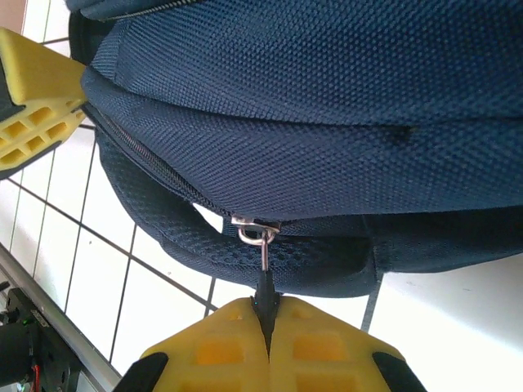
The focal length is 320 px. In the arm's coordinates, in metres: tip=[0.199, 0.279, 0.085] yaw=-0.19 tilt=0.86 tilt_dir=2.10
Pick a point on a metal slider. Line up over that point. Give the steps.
Metal slider: pixel (253, 222)
Going straight down, the gripper lands at: (365, 289)
Error right in the image ≈ -0.003 m
Error up in the image ≈ 0.028 m
Image right, in the arm's axes = (cos(yaw), sin(yaw)) = (cos(-0.19), sin(-0.19)) = (0.982, -0.189)
Image up, in the arm's axes = (-sin(yaw), cos(yaw)) = (0.189, 0.982)
Move = error right × image right + error up × image up = -0.003 × (0.982, -0.189) + 0.028 × (0.189, 0.982) = (0.002, 0.028) m
Target = tip + move = (0.199, 0.279) + (0.002, 0.028) = (0.201, 0.307) m
Length of the move = √(0.002² + 0.028²) = 0.028 m
Lined up before moving (within 0.02 m)? 0.028 ≥ 0.02, so no
